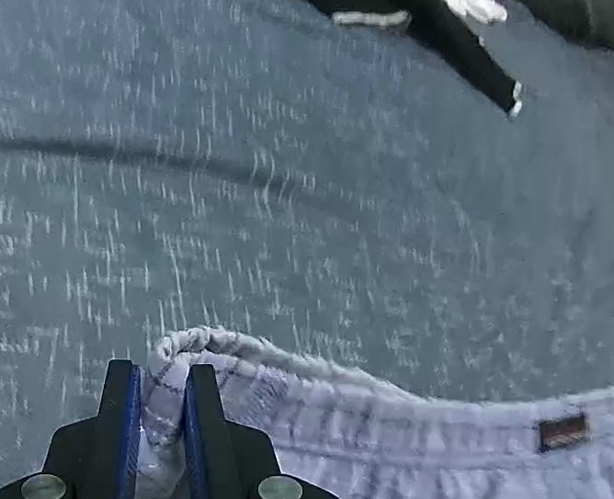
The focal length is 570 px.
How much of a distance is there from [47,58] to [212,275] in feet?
0.433

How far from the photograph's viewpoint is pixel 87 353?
16.9 centimetres

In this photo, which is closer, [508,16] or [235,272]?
[235,272]

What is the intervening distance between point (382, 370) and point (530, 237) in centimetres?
21.0

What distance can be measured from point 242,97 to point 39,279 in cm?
16.5

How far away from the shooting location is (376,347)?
0.243m

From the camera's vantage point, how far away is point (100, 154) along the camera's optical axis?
0.219m

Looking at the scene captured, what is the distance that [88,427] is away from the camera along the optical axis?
0.093 metres

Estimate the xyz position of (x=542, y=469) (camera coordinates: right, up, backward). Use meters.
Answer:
(0.104, -0.090, -0.213)

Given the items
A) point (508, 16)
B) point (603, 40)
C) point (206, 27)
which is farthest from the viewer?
point (603, 40)

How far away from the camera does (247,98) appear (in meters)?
0.301

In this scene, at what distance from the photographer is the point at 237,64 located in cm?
31.8

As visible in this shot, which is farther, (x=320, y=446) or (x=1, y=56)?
(x=1, y=56)

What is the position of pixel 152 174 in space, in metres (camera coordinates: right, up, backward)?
(-0.064, 0.032, -0.229)

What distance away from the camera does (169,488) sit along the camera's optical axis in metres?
0.135

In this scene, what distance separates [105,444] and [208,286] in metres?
0.125

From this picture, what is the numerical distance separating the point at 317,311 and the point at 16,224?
0.407 feet

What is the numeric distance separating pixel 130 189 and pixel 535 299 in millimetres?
259

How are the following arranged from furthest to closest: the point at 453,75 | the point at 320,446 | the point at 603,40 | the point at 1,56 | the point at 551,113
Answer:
1. the point at 603,40
2. the point at 551,113
3. the point at 453,75
4. the point at 1,56
5. the point at 320,446

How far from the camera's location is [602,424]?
0.765 ft

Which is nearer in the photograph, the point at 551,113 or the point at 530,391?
the point at 530,391

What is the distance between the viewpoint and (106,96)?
241 mm

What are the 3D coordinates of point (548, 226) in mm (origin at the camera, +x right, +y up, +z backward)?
(193, 16, -420)
